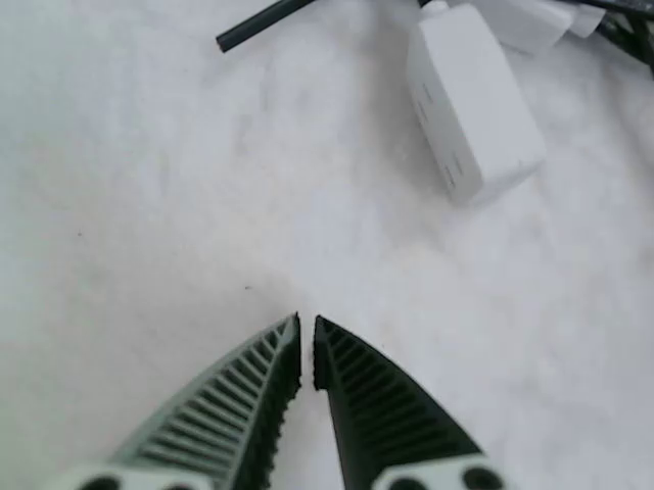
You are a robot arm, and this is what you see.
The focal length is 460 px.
How do the surface at [575, 70] and the white outlet socket at [473, 101] compare, which is closer to the camera? Format: JSON
Answer: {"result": "white outlet socket at [473, 101]"}
How far does the camera sit from the surface at [636, 211] (centimeters)? Format: JSON
Answer: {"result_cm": 15.1}
Tell me how far it is between the white outlet socket at [473, 101] and the surface at [555, 380]. (in centimeters) Format: JSON
Answer: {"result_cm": 9.1}
